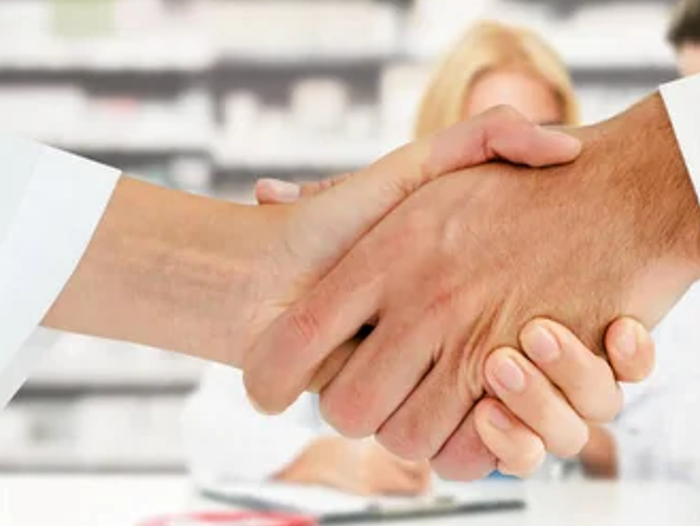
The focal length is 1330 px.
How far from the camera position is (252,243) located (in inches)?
48.8

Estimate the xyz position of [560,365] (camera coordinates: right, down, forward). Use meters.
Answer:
(0.18, 0.09, 1.15)

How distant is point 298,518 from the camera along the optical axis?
5.94 ft

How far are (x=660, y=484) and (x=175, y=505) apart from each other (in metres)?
0.89

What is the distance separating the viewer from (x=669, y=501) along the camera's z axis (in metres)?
2.18

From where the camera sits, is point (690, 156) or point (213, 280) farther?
point (213, 280)

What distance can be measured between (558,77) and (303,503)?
1644 mm

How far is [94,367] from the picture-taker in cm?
499

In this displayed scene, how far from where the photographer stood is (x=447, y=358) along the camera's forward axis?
47.4 inches

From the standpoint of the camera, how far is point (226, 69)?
493 cm

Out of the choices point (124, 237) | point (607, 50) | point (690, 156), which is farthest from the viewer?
point (607, 50)

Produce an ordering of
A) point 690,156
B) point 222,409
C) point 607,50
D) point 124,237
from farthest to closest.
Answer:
point 607,50
point 222,409
point 124,237
point 690,156

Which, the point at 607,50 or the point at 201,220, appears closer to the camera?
the point at 201,220

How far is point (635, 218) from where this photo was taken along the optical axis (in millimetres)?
1065

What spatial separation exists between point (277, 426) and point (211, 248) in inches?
60.7

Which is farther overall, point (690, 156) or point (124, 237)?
point (124, 237)

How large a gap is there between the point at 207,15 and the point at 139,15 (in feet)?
0.83

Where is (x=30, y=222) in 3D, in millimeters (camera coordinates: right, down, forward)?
(-264, -33, 1124)

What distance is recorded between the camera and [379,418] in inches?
48.0

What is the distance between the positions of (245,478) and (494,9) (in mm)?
2571

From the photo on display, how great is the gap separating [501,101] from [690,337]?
0.89 m

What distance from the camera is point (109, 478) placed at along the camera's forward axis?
8.40 ft

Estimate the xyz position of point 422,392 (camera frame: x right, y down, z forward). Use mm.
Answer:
(67, 119, 1218)
